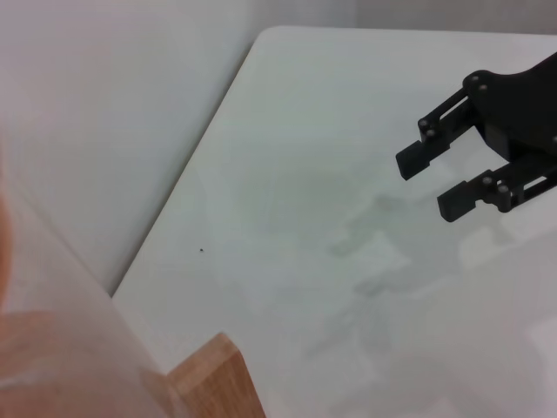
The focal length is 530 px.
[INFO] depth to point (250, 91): 22.5 inches
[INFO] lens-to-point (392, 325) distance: 14.8 inches
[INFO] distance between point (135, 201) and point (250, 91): 7.6 inches
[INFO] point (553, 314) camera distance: 14.4 inches
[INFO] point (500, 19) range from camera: 35.7 inches
